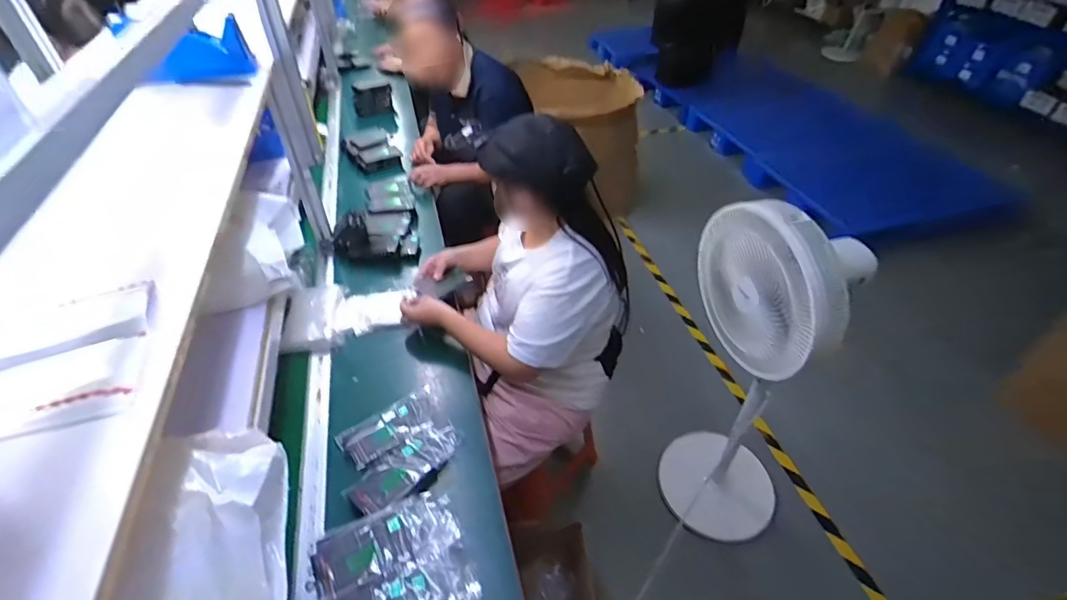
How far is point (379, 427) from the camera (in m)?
0.961
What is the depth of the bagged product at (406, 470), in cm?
90.9
